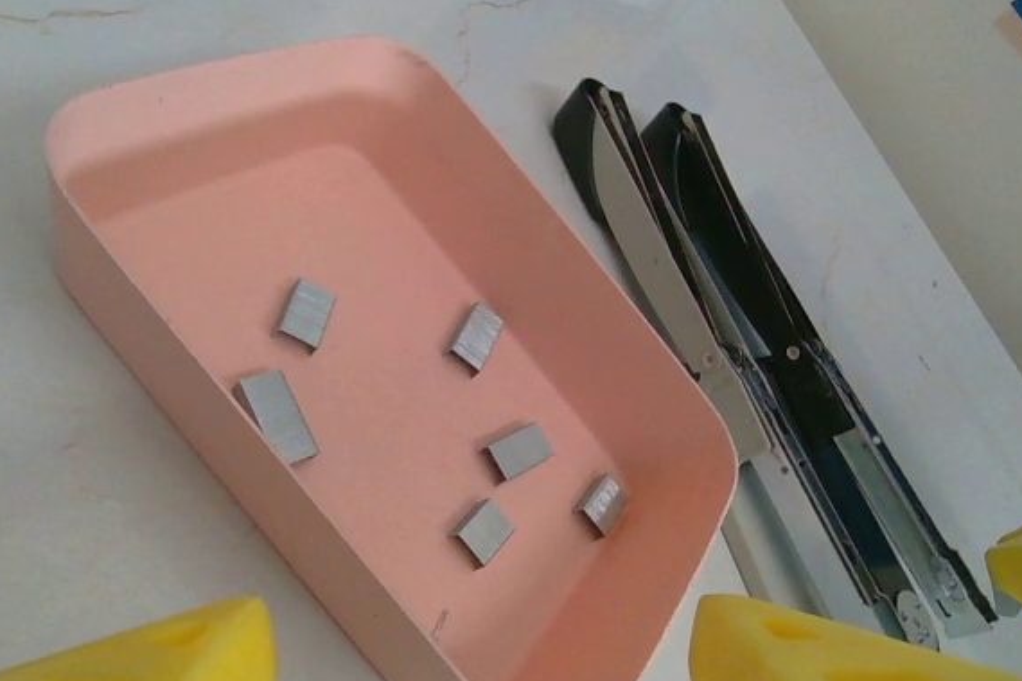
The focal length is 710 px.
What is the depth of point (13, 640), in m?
0.138
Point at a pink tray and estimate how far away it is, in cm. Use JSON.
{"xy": [333, 164], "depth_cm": 24.1}
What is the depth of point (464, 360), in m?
0.230
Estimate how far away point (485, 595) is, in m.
0.199
